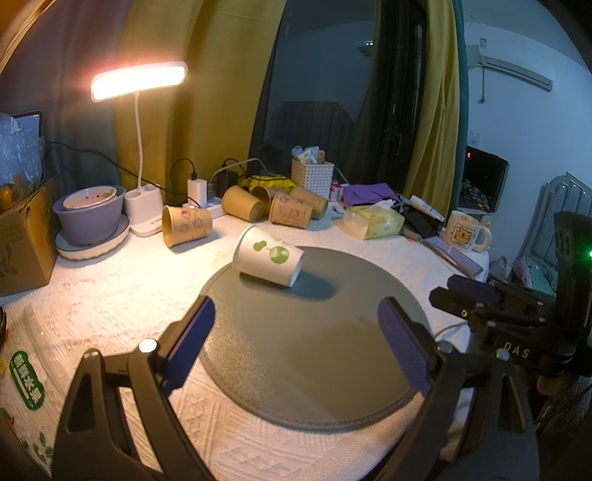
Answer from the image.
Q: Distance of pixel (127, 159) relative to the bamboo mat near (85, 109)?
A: I can't spot any bamboo mat.
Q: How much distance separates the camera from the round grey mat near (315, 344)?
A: Around 0.228 m.
